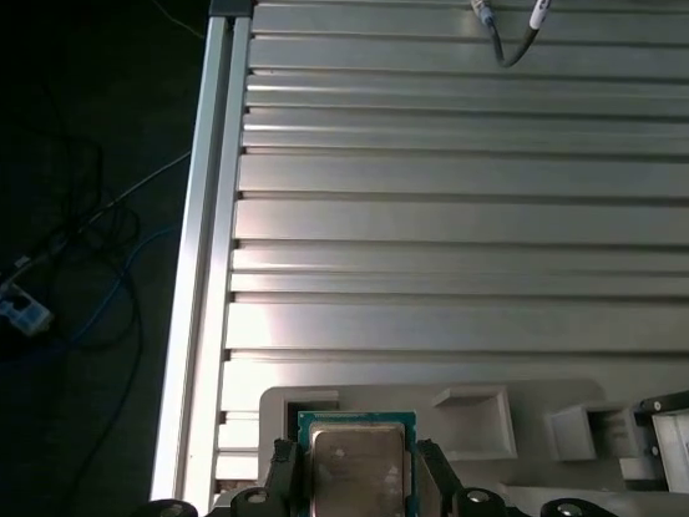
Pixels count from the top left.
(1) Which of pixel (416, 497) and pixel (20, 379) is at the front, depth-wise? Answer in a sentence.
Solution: I'd say pixel (416, 497).
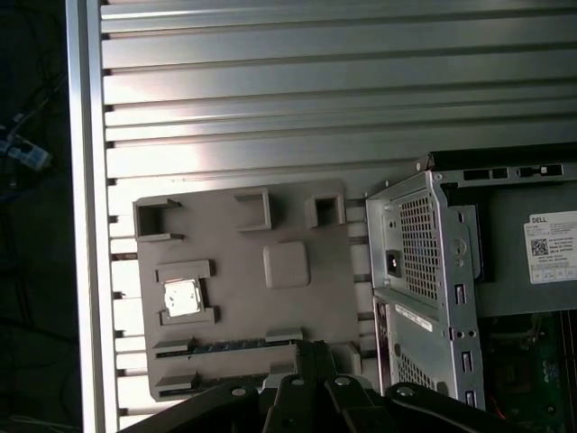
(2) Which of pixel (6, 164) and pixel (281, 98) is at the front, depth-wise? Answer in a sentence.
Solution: I'd say pixel (281, 98).
